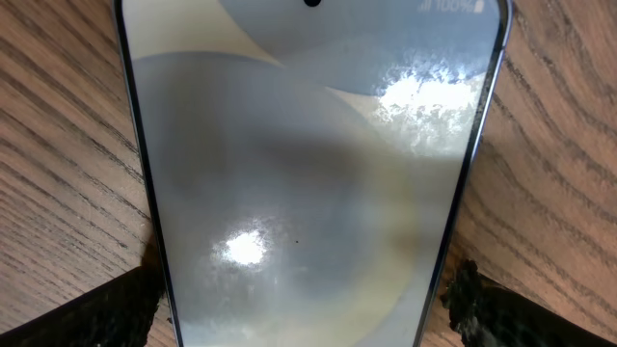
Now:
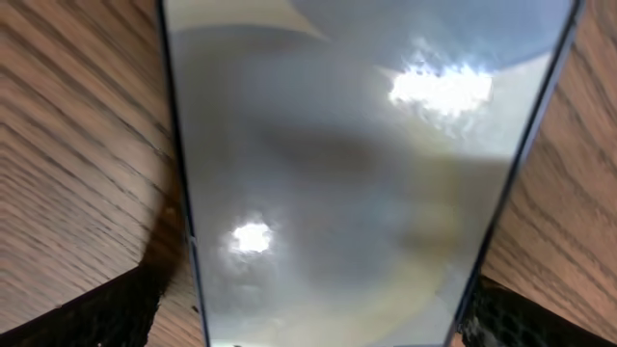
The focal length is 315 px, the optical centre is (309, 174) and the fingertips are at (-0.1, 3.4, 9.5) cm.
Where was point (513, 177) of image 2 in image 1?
[465, 177]
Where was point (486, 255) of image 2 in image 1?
[445, 259]
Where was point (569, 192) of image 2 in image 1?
[520, 199]
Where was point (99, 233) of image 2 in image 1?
[73, 249]
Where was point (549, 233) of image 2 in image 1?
[507, 239]
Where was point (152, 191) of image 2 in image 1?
[125, 207]
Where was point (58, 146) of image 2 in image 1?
[31, 165]
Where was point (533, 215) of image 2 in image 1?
[489, 222]
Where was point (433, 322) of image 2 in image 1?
[403, 325]
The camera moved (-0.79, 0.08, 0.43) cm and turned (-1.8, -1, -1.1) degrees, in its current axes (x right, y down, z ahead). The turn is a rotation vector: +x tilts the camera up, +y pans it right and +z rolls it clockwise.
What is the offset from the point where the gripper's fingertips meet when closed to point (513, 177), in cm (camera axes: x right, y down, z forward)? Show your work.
Same point in image 1: (465, 177)
Lens distortion: small
Corrected for the turn = (465, 177) rotated by (1.8, 1, 1.1) degrees = (472, 170)
Parallax in x = 472 - 513 = -41 px
Pixels from centre = 472 - 309 = 163 px
Depth = (focal length * move right - pixels from centre * move ahead) / parallax = (315 * (-0.79) - 163 * 0.43) / (-41) = (-248.85 - 70.09) / (-41) = -318.94 / (-41) = 7.8 cm
Right of the camera = (x - centre x) * depth / focal length = (513 - 309) * 7.8 / 315 = 5.1 cm
Down from the camera = (y - centre y) * depth / focal length = (177 - 174) * 7.8 / 315 = 0.1 cm
From the fingertips = (right, down, depth) - fingertips = (5.1, 0.1, 7.8) - (-0.1, 3.4, 9.5) = (5.2, -3.3, -1.7) cm
Between the fingers? no
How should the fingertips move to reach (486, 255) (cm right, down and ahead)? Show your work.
Same point in image 1: (445, 259)
Lens distortion: small
Corrected for the turn = (445, 259) rotated by (1.8, 1, 1.1) degrees = (449, 252)
Parallax in x = 449 - 486 = -37 px
Pixels from centre = 449 - 309 = 140 px
Depth = (focal length * move right - pixels from centre * move ahead) / parallax = (315 * (-0.79) - 140 * 0.43) / (-37) = (-248.85 - 60.2) / (-37) = -309.05 / (-37) = 8.4 cm
Right of the camera = (x - centre x) * depth / focal length = (486 - 309) * 8.4 / 315 = 4.7 cm
Down from the camera = (y - centre y) * depth / focal length = (255 - 174) * 8.4 / 315 = 2.2 cm
From the fingertips = (right, down, depth) - fingertips = (4.7, 2.2, 8.4) - (-0.1, 3.4, 9.5) = (4.8, -1.2, -1.1) cm
Between the fingers? maybe
